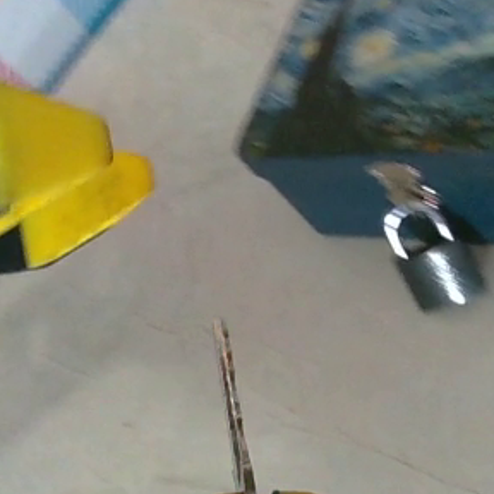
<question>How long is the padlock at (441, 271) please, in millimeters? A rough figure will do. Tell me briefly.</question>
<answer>Looks like 49 mm.</answer>
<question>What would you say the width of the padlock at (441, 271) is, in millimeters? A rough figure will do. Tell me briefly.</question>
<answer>Looks like 29 mm.</answer>
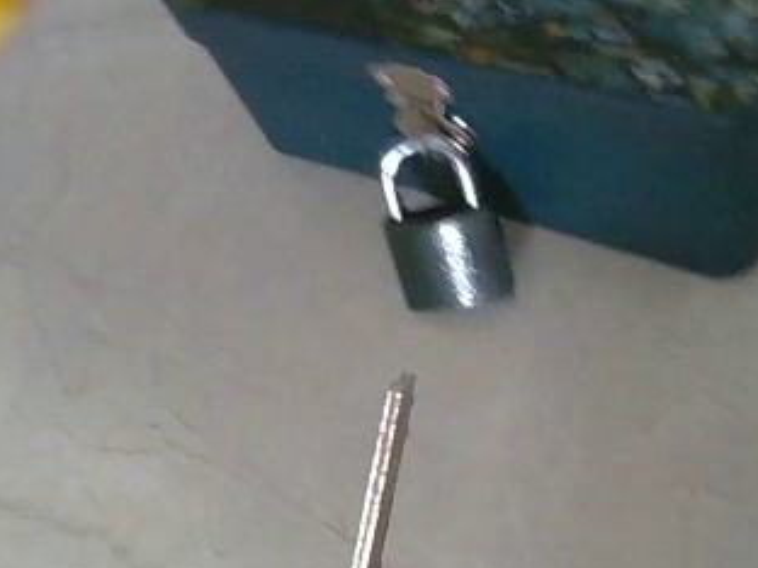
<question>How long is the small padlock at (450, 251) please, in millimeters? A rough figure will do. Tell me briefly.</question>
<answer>Looks like 49 mm.</answer>
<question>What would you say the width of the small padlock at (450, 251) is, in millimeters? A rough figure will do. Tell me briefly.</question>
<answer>Looks like 29 mm.</answer>
